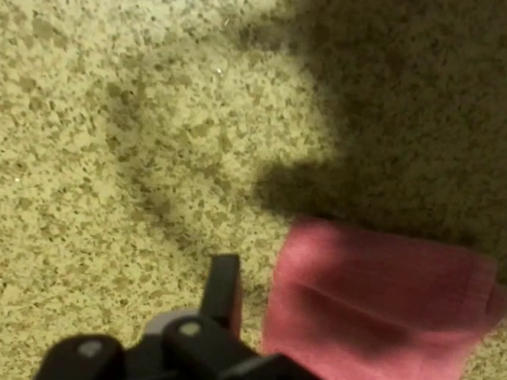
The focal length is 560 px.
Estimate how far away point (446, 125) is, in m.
0.306
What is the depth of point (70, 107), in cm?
29.5
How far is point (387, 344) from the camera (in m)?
0.329
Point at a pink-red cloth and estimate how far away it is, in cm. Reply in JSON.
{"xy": [389, 300], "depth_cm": 32.2}
